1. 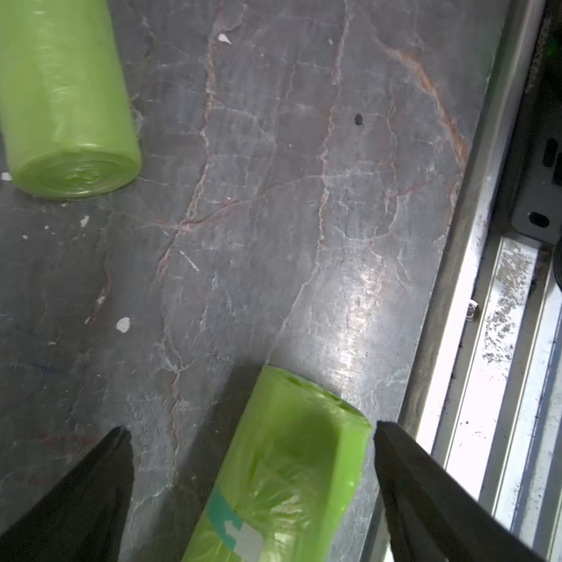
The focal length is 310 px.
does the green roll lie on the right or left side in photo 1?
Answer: Left.
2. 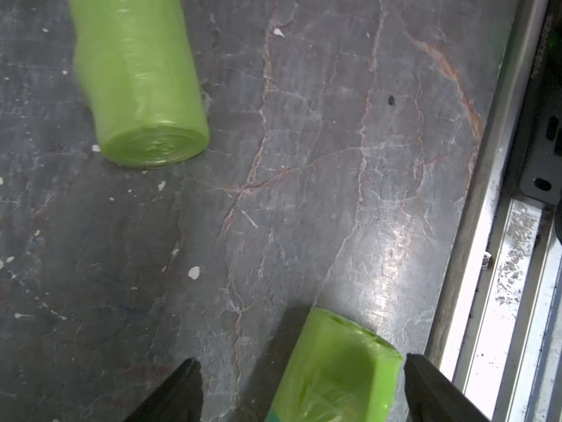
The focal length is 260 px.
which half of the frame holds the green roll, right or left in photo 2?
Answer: Left.
